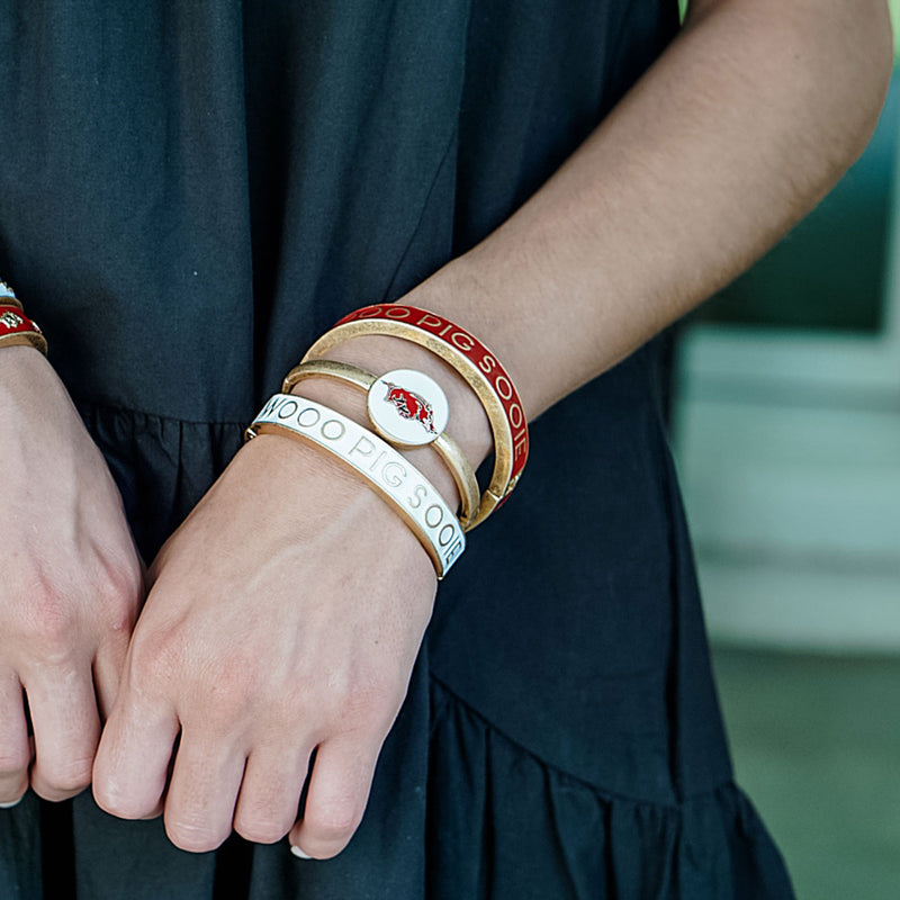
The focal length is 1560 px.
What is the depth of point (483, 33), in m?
0.47
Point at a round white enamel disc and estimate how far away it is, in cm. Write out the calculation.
Position in the image: (407, 407)
Edges: (372, 385), (442, 430)
Apparent size = sqrt((442 - 372)**2 + (430 - 385)**2) = 83 px
Real size ~ 2.1 cm
Distance = focal length * real size / apparent size = 1560 * 2.1 / 83 = 39.5 cm
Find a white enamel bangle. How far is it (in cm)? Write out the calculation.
Position in the image: (372, 468)
Edges: (276, 394), (465, 545)
Apparent size = sqrt((465 - 276)**2 + (545 - 394)**2) = 242 px
Real size ~ 6.0 cm
Distance = focal length * real size / apparent size = 1560 * 6.0 / 242 = 38.7 cm
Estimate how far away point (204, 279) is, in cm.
43.1
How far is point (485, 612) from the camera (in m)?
0.47
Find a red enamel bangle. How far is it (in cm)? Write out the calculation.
Position in the image: (466, 367)
Edges: (365, 306), (527, 457)
Apparent size = sqrt((527 - 365)**2 + (457 - 306)**2) = 221 px
Real size ~ 5.8 cm
Distance = focal length * real size / apparent size = 1560 * 5.8 / 221 = 40.9 cm
